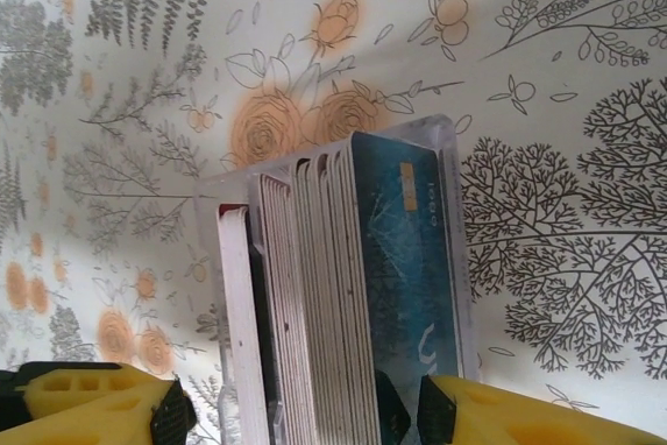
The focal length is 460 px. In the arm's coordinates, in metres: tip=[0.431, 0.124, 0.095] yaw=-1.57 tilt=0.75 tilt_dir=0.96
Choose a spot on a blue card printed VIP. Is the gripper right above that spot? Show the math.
Blue card printed VIP: pixel (402, 269)
Where the gripper would land: (335, 380)
Error right in the picture: about 0.011 m
Error up in the picture: about 0.025 m
Picture right, in the arm's axes = (cos(yaw), sin(yaw)) = (cos(-1.57), sin(-1.57)) = (0.001, -1.000)
Picture up, in the arm's axes = (-sin(yaw), cos(yaw)) = (1.000, 0.001)
Move = error right * picture right + error up * picture up = 0.011 * (0.001, -1.000) + 0.025 * (1.000, 0.001) = (0.025, -0.011) m
New position = tip + move = (0.431, 0.124) + (0.025, -0.011) = (0.456, 0.113) m
Length of the move = sqrt(0.025^2 + (-0.011)^2) = 0.027 m
Lined up (within 0.02 m)? 0.027 >= 0.02, so no
